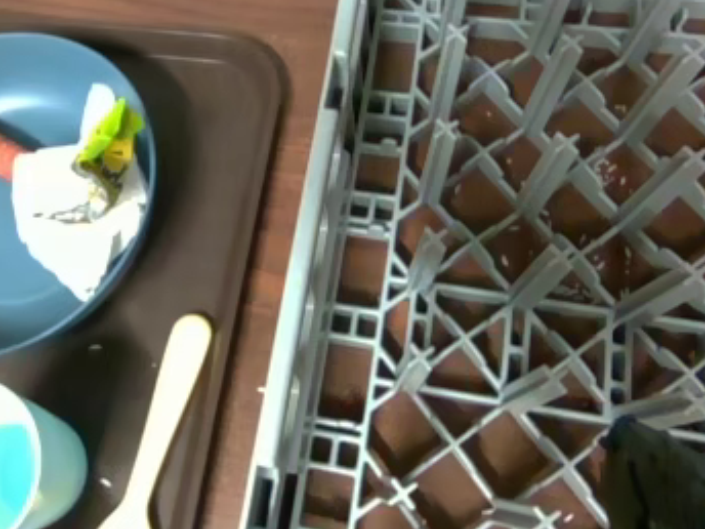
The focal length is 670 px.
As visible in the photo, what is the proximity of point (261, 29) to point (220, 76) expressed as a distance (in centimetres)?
4.5

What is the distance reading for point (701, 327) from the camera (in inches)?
14.24

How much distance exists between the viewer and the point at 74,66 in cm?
38.6

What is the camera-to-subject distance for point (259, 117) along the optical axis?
41.4cm

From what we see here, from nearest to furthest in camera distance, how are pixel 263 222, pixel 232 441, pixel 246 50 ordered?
1. pixel 232 441
2. pixel 263 222
3. pixel 246 50

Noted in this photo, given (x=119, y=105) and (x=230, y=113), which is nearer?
(x=119, y=105)

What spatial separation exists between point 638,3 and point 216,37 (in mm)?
261

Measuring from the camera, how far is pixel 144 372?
0.363m

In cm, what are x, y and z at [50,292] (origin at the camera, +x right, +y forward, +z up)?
(-17.7, 37.0, -1.7)

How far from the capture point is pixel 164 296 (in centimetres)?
37.7

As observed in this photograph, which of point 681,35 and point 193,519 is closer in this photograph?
point 193,519

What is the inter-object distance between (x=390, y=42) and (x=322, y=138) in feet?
0.516

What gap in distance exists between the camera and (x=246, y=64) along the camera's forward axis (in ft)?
1.393

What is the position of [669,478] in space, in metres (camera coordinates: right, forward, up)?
(0.037, 0.084, -0.025)

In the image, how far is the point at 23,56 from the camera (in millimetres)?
393

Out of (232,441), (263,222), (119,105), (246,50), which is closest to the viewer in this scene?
(119,105)

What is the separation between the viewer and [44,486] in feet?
0.924

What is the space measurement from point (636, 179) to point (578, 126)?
44mm

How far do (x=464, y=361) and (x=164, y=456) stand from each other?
0.544 ft

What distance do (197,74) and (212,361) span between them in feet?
0.626

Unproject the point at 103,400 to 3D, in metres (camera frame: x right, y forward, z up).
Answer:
(-0.139, 0.358, -0.076)

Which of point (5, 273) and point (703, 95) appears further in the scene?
point (703, 95)

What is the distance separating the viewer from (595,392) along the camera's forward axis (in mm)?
353
